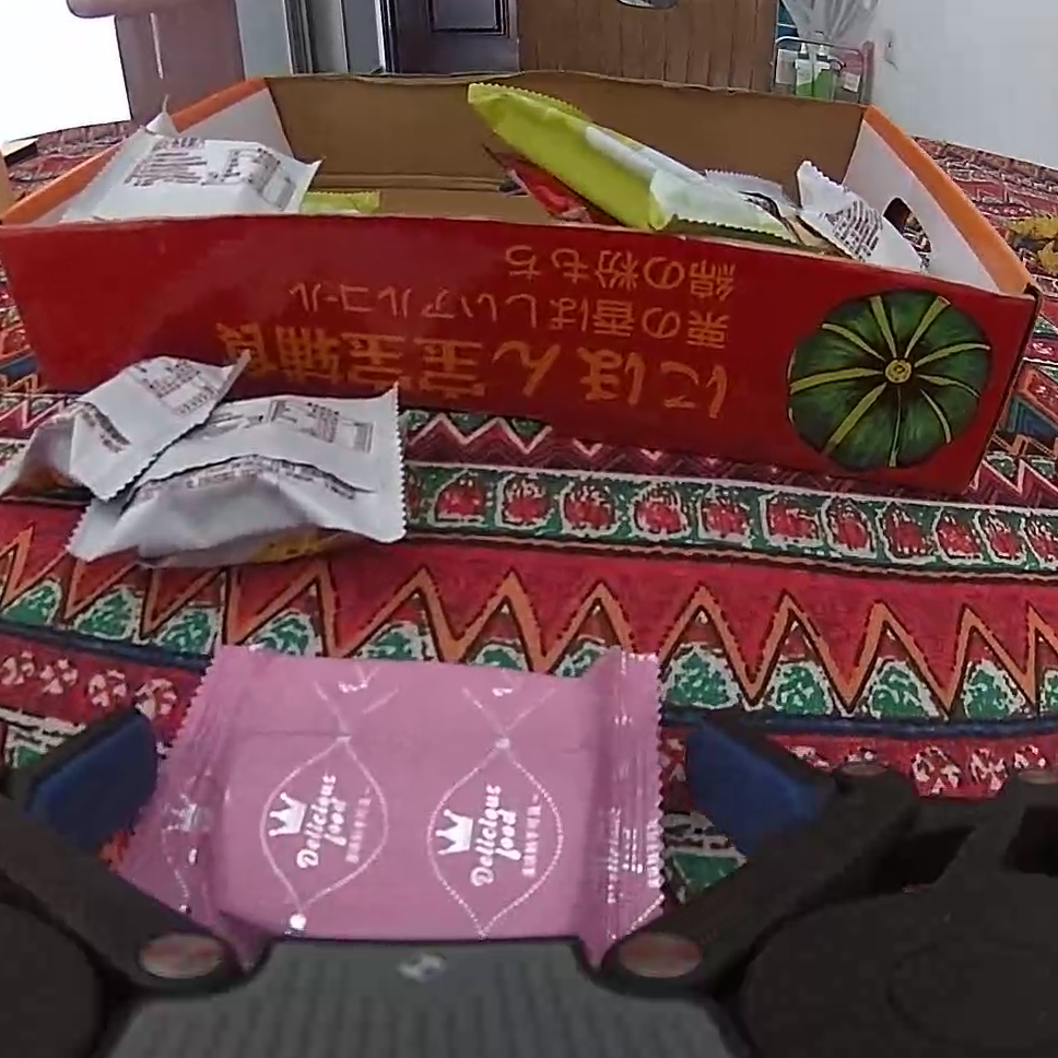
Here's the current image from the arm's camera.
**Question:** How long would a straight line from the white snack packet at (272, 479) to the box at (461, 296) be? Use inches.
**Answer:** 2.9 in.

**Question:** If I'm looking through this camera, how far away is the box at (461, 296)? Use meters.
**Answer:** 0.211 m.

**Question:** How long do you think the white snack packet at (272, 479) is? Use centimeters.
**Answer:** 6.8 cm.

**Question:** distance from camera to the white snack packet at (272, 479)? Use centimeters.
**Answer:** 18.2 cm.

